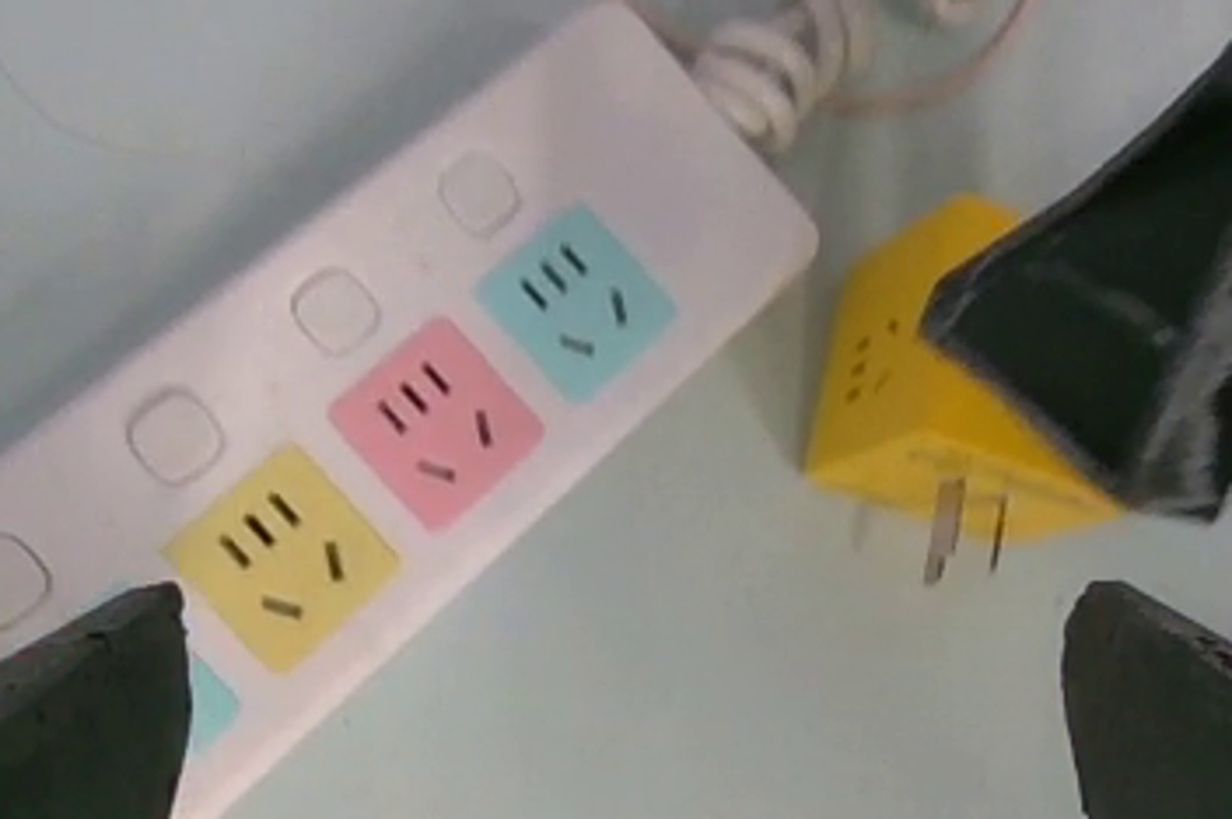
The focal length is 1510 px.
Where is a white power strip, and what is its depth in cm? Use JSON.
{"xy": [344, 435], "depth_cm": 30.3}
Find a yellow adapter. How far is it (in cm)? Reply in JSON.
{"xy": [929, 453], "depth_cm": 33.0}
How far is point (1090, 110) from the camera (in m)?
0.428
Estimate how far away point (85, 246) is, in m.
0.322
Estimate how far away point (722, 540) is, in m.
0.360
